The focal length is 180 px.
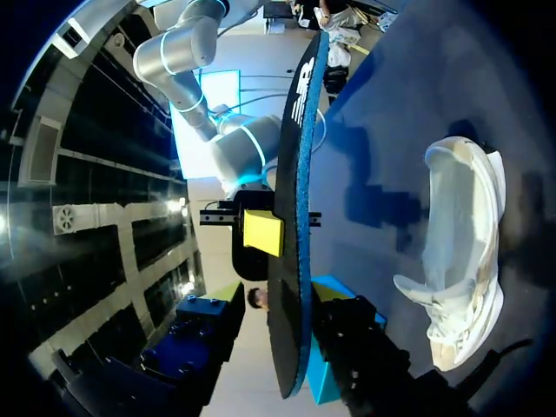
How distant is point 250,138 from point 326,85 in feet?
7.29

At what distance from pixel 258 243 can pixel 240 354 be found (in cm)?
236.0

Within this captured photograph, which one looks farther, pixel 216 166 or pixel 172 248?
pixel 172 248

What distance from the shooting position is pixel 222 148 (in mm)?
327

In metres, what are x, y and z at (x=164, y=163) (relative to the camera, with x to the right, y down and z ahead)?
(-3.210, -1.409, 4.442)

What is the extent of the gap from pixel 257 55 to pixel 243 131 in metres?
2.48

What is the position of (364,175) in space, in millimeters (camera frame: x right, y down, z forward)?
(226, -97, 428)

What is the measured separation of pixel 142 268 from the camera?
3505 millimetres

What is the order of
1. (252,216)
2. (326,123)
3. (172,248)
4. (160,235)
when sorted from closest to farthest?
(252,216)
(326,123)
(160,235)
(172,248)

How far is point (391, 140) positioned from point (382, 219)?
0.572 ft

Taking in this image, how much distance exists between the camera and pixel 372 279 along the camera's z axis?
391mm

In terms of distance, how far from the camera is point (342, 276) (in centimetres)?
56.1

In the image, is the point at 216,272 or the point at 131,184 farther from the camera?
the point at 131,184

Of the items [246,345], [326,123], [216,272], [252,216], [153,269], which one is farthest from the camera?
[153,269]

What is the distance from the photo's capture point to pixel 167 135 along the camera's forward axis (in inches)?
173.14

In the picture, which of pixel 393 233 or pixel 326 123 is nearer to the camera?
pixel 393 233

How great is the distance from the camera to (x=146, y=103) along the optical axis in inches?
127.78

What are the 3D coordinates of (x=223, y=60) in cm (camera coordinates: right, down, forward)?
(-72.2, -208.5, 178.9)

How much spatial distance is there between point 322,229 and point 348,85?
57.1 cm

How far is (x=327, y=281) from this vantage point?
1.982ft

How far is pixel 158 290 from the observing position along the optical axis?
3.99 m

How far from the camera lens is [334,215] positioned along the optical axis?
64.7 cm

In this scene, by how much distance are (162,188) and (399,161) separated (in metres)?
5.49
